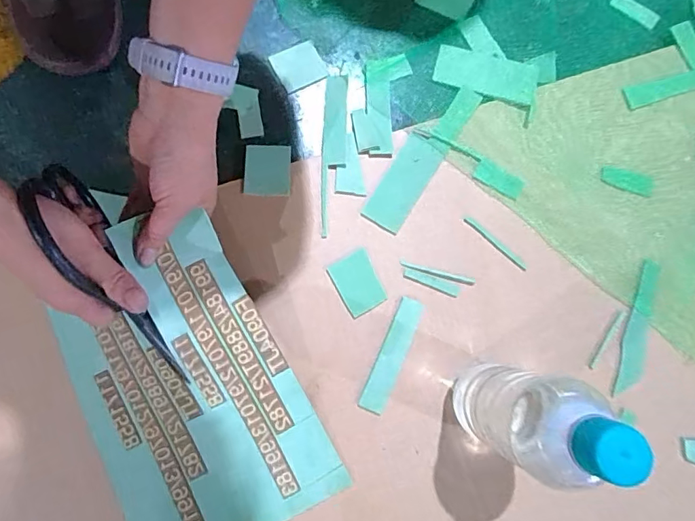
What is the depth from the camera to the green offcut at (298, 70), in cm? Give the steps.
Opposite edges: (277, 77), (321, 57)
Actual size across the view ~ 4.7 cm
Size in the image = sqrt((321 - 277)**2 + (77 - 57)**2) = 48 px
Focal length ~ 490 px
Depth = focal length * actual size / size in the image = 490 * 4.7 / 48 = 48.0 cm
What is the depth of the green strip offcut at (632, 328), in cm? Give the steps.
Opposite edges: (647, 260), (626, 391)
Actual size across the view ~ 11.5 cm
Size in the image = sqrt((647 - 626)**2 + (391 - 260)**2) = 133 px
Depth = focal length * actual size / size in the image = 490 * 11.5 / 133 = 42.4 cm
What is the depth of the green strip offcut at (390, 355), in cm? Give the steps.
Opposite edges: (415, 300), (368, 411)
Actual size across the view ~ 10.4 cm
Size in the image = sqrt((415 - 368)**2 + (411 - 300)**2) = 121 px
Depth = focal length * actual size / size in the image = 490 * 10.4 / 121 = 42.1 cm
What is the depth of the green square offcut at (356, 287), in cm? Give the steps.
Opposite edges: (343, 256), (372, 310)
Actual size across the view ~ 5.4 cm
Size in the image = sqrt((372 - 343)**2 + (310 - 256)**2) = 61 px
Depth = focal length * actual size / size in the image = 490 * 5.4 / 61 = 43.4 cm
